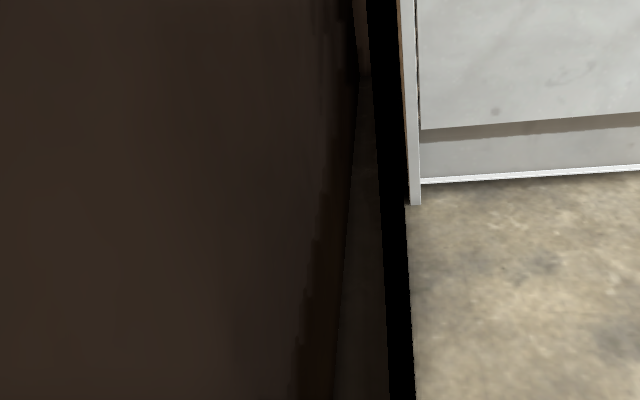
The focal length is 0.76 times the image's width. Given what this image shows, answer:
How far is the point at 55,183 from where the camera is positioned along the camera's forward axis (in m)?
0.144

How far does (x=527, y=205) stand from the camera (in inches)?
32.20

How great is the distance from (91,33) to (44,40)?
2.5 centimetres

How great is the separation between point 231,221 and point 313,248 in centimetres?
25.2

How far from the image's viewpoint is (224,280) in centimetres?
27.0

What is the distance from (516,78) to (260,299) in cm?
55.0

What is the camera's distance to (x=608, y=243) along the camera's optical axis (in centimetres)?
72.4

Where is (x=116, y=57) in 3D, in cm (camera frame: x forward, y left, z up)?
(17.9, 7.5, 5.2)

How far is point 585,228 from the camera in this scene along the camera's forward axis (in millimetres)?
755

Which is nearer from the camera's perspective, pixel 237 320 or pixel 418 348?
pixel 237 320

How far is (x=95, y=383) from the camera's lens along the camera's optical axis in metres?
0.156

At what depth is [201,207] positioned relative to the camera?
0.246 m

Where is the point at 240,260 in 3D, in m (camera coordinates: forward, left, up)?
(0.298, 0.049, -0.037)

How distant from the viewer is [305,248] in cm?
49.0

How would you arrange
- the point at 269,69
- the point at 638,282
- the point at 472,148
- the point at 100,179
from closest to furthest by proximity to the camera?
the point at 100,179 < the point at 269,69 < the point at 638,282 < the point at 472,148

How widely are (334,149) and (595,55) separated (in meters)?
0.385

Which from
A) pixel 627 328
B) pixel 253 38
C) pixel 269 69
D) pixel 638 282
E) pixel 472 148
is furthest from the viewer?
pixel 472 148

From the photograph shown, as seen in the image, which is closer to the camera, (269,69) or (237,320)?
(237,320)

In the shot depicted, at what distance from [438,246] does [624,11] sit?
406 mm

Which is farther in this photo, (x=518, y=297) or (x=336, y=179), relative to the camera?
(x=336, y=179)

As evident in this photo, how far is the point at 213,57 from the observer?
27.4 cm

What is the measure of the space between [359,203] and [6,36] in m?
0.781

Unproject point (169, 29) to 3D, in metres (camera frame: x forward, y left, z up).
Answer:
(0.223, 0.069, 0.078)
